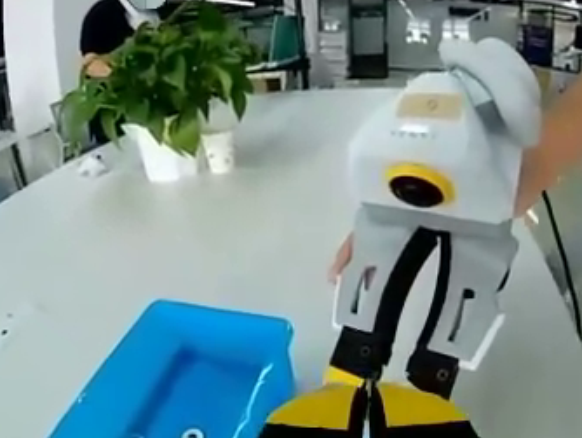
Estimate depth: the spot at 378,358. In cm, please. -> 16.5
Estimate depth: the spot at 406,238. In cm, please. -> 17.7
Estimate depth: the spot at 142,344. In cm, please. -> 25.5
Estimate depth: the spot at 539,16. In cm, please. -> 404.7
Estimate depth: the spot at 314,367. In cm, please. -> 26.7
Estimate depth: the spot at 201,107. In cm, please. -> 60.7
